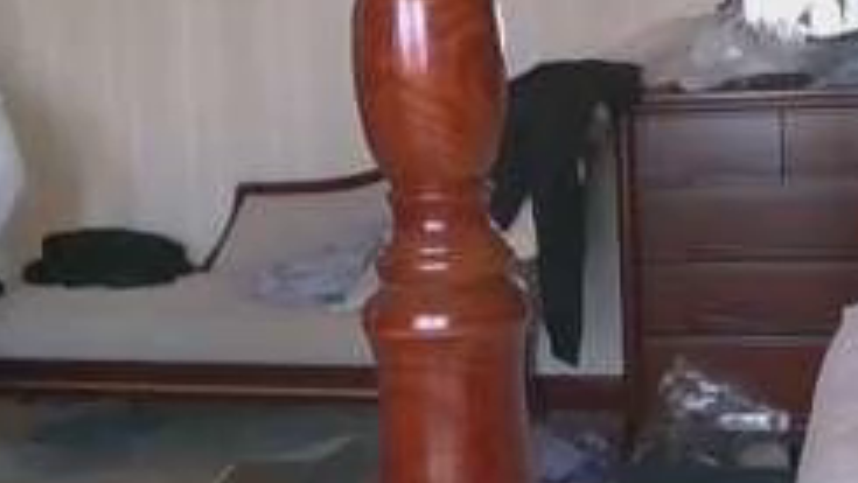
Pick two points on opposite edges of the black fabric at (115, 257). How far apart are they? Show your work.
Actual span ~ 41.2 cm
Edge pixels: (40, 257), (187, 257)
Span in the image = 187 - 40 = 147 px
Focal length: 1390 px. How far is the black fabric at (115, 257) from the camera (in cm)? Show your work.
Depth = focal length * actual span / span in the image = 1390 * 41.2 / 147 = 389.6 cm
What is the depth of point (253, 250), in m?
3.877
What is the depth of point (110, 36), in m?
4.119
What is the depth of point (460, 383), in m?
0.718
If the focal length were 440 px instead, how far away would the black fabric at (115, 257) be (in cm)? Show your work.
Depth = focal length * actual span / span in the image = 440 * 41.2 / 147 = 123.3 cm
